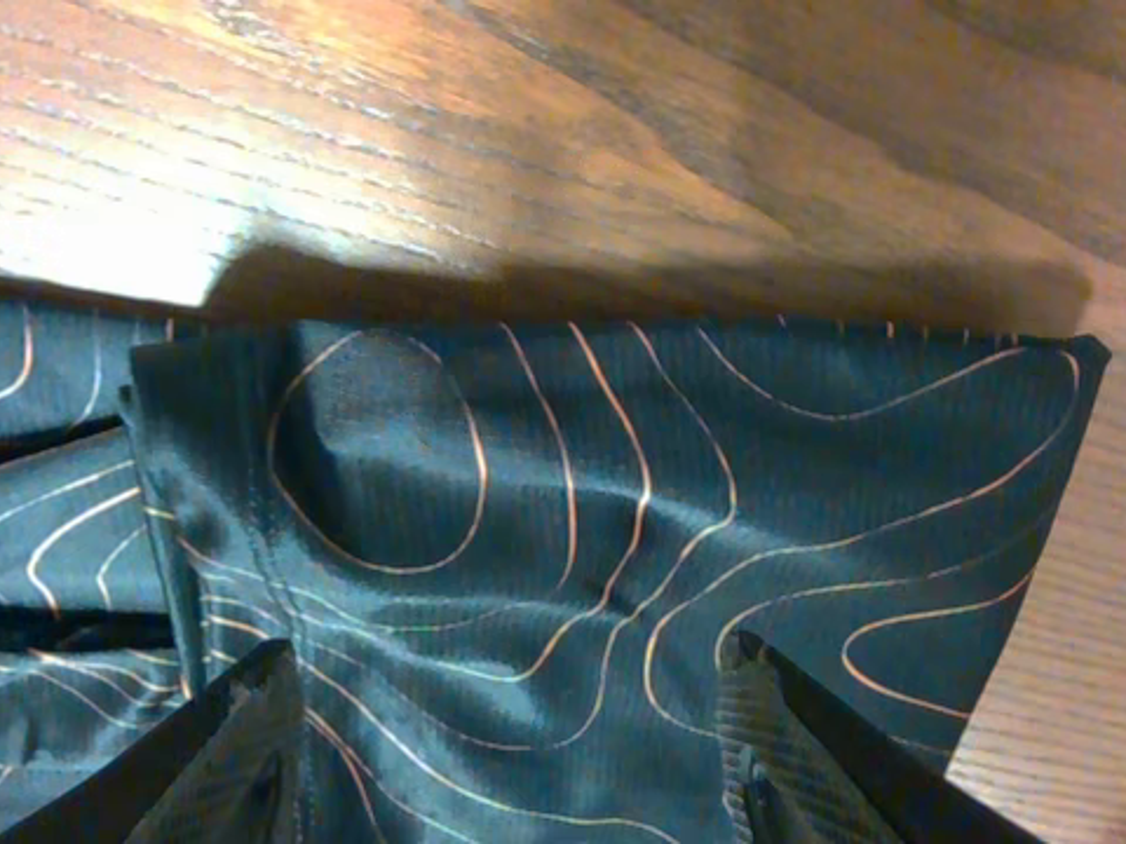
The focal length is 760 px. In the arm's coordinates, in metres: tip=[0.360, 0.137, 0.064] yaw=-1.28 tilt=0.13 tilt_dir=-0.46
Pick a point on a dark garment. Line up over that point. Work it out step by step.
Dark garment: pixel (498, 507)
Going straight down, the gripper lands at: (480, 514)
Error right in the image ~ 0.003 m
Error up in the image ~ 0.001 m
Image right, in the arm's axes = (cos(yaw), sin(yaw)) = (cos(-1.28), sin(-1.28)) = (0.287, -0.958)
Image up, in the arm's axes = (-sin(yaw), cos(yaw)) = (0.958, 0.287)
Move = error right * image right + error up * image up = 0.003 * (0.287, -0.958) + 0.001 * (0.958, 0.287) = (0.002, -0.003) m
Target = tip + move = (0.360, 0.137) + (0.002, -0.003) = (0.362, 0.134) m
Distance to move = sqrt(0.002**2 + (-0.003)**2) = 0.004 m
Already lined up (within 0.02 m)? 0.004 < 0.02, so yes
